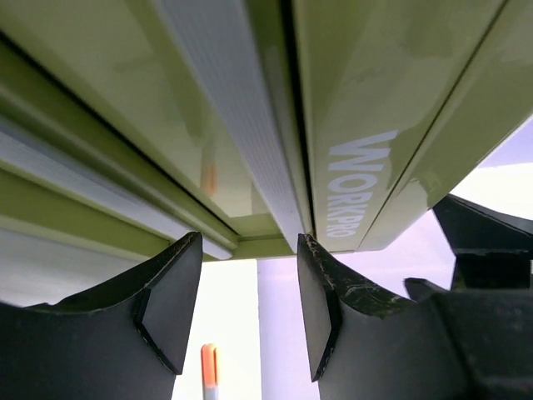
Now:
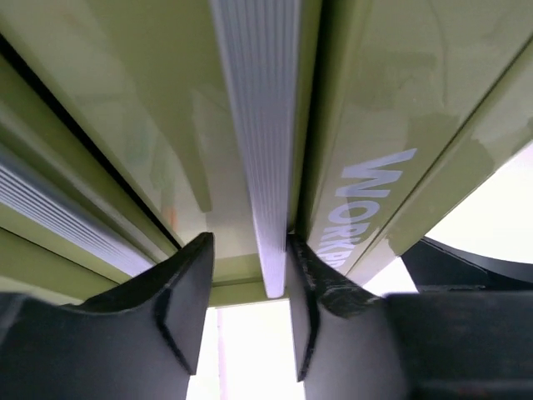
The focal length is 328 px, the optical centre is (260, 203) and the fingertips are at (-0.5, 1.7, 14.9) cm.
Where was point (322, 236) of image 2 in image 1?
[328, 203]
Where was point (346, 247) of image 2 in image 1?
[356, 212]
